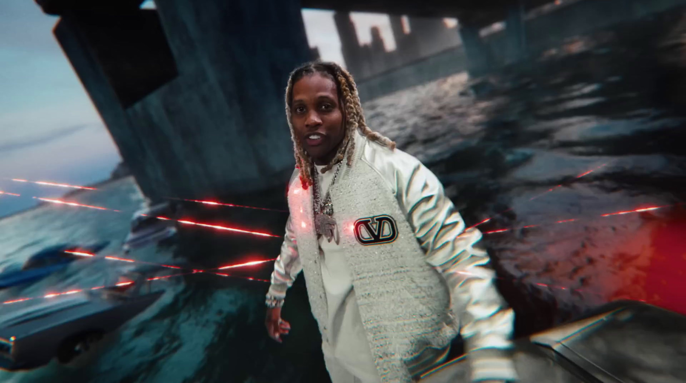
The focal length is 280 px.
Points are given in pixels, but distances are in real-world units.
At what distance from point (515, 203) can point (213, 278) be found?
4809 mm

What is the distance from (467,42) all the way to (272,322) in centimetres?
3790

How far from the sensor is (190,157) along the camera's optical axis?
7.97m

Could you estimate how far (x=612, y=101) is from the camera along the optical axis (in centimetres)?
798

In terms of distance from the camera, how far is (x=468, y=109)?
1430 centimetres

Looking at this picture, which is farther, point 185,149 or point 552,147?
point 185,149

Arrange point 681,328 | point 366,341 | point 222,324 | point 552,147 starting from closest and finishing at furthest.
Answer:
1. point 681,328
2. point 366,341
3. point 222,324
4. point 552,147

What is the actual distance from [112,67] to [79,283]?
5.42 meters

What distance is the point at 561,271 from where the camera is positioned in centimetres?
268

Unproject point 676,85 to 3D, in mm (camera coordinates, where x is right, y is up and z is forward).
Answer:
(8788, 2803, 7512)

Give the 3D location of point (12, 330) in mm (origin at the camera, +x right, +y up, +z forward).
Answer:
(-3693, -1556, 3182)

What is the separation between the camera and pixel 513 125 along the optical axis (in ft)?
29.1

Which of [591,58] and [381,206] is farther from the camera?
[591,58]

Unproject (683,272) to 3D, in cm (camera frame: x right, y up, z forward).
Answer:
(275, -65, 230)

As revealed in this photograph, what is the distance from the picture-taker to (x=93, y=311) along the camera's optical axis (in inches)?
142

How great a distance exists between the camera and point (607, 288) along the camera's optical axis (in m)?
2.37

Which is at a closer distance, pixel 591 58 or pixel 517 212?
pixel 517 212

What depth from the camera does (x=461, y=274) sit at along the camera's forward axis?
1016 millimetres

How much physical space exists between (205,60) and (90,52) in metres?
3.26

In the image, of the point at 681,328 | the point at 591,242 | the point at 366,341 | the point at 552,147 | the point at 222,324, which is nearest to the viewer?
the point at 681,328

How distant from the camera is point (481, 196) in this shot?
15.6ft

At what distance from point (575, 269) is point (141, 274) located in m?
6.74

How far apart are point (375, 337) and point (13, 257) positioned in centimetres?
1192
